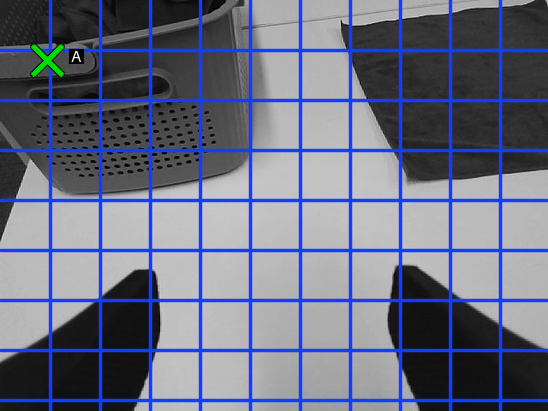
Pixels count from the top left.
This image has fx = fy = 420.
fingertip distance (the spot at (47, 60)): 293 mm
